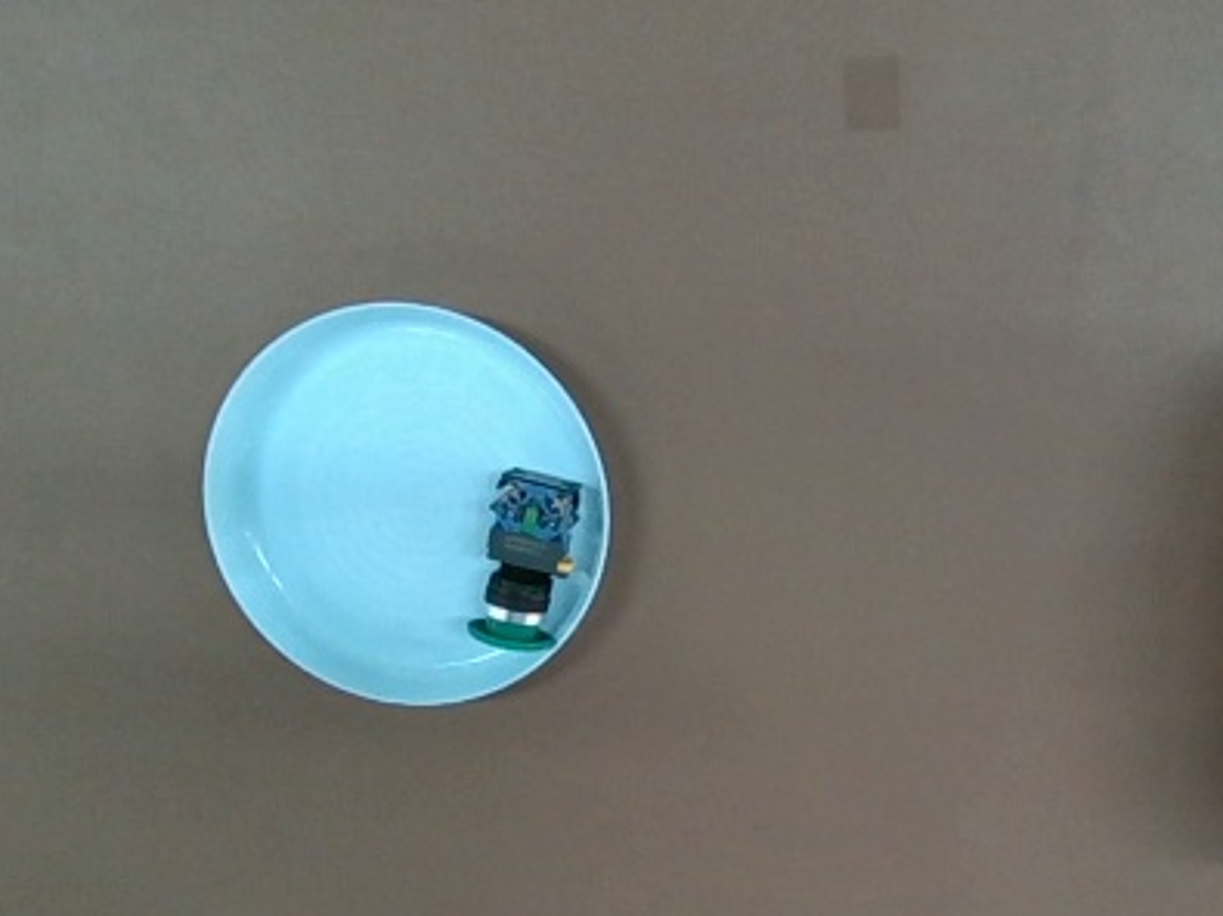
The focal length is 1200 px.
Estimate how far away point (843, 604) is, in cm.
56.6
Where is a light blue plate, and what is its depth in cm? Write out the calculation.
Location: (363, 437)
Opposite edges: (205, 504), (608, 504)
Span in pixels = 608 - 205 = 403 px
True span ≈ 18.4 cm
Distance from the camera = focal length × true span / span in pixels = 1200 × 18.4 / 403 = 54.8 cm
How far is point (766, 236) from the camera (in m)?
0.526
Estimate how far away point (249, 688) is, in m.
0.582
